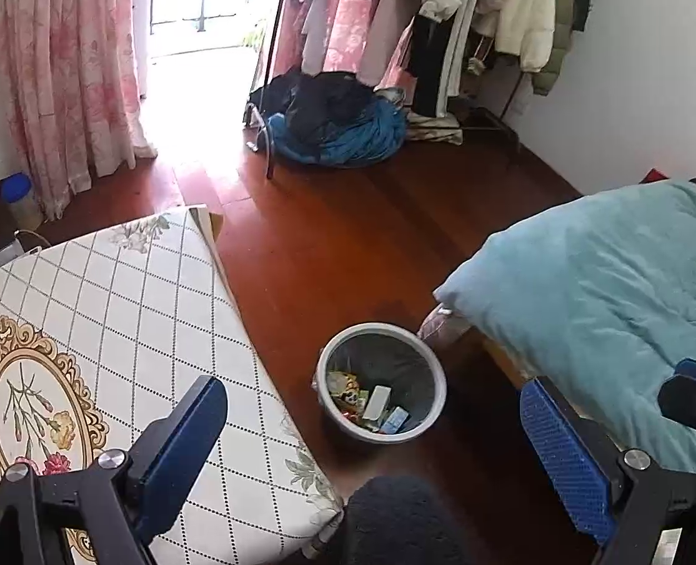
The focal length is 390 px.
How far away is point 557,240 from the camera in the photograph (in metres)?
0.590

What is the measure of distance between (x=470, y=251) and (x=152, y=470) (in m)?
1.409

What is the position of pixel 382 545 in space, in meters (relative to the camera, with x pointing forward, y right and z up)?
(0.339, 0.033, -0.284)

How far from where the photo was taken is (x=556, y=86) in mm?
1628

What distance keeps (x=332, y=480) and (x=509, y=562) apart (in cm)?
50.7

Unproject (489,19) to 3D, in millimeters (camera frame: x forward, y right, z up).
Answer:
(1254, 583, 1112)

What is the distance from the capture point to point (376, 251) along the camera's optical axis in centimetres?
128.7

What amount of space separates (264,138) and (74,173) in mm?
789

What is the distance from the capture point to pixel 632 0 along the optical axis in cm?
103.4

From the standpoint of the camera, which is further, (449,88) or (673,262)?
(449,88)

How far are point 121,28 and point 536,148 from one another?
6.962 ft

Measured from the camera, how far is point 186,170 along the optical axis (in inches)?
54.50

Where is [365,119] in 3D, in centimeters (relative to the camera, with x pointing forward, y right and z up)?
(141.0, 6.2, 64.1)

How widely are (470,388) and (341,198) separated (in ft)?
2.735

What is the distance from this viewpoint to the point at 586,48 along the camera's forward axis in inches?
54.34

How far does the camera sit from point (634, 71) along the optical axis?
4.003 ft

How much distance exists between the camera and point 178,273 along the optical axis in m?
0.557

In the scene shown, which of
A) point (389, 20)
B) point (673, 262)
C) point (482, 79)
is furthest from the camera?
point (482, 79)

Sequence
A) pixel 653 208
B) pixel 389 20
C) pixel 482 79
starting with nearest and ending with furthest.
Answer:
pixel 653 208
pixel 389 20
pixel 482 79

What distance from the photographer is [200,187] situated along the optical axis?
4.362ft

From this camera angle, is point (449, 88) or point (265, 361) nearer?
point (265, 361)

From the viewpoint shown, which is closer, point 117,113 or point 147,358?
point 147,358

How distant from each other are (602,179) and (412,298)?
1346 mm
